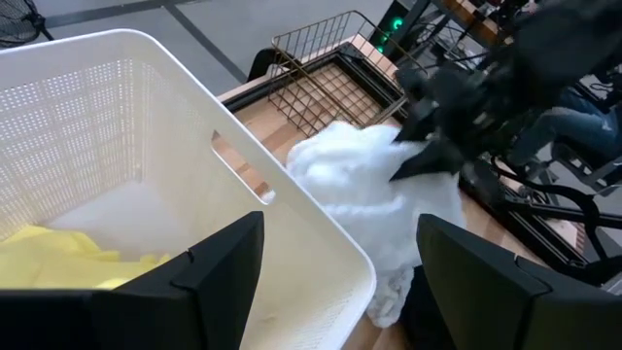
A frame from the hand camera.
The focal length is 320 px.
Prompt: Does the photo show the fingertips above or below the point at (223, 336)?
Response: Above

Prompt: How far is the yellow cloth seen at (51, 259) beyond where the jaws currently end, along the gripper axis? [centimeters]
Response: About 15.7 cm

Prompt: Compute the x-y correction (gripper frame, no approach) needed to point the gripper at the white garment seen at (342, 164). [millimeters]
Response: 23 mm right, 55 mm down

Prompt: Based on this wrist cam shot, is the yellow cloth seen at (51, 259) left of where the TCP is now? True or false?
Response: True

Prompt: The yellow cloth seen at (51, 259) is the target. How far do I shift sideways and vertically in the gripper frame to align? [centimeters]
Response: 26.3 cm left, 12.0 cm down

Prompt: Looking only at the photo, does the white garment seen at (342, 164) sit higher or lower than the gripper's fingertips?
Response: Higher

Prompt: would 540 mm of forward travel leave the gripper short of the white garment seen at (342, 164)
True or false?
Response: False

